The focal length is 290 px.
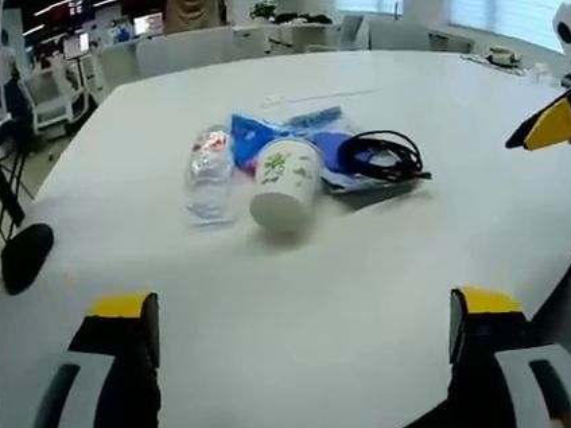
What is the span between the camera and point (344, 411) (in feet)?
0.49

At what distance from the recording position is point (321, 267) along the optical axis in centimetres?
24.6

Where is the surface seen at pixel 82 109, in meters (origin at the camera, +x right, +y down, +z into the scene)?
(-1.855, -0.842, 1.961)

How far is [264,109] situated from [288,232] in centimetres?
35.5

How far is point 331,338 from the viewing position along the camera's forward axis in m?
0.19

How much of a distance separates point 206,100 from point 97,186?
371mm

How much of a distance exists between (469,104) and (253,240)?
24.71 inches

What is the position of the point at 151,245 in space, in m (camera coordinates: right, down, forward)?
(-0.139, 0.037, 0.273)

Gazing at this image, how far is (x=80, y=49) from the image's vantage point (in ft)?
7.72

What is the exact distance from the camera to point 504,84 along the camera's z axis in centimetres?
76.6

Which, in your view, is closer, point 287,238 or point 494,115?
point 287,238

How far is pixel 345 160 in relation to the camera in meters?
0.34

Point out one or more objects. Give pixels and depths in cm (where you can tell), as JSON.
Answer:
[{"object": "paper cup", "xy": [283, 186], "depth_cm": 25.1}, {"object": "white counter", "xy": [310, 294], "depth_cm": 22.5}, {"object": "coiled black cable", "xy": [381, 156]}, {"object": "clear plastic bottle", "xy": [206, 172]}]

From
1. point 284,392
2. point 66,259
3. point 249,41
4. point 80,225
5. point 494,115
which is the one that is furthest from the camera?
point 249,41

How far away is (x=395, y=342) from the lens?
183 millimetres

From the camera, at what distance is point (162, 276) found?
0.795 feet

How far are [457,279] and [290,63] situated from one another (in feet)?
3.02

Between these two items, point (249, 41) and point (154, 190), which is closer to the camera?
point (154, 190)
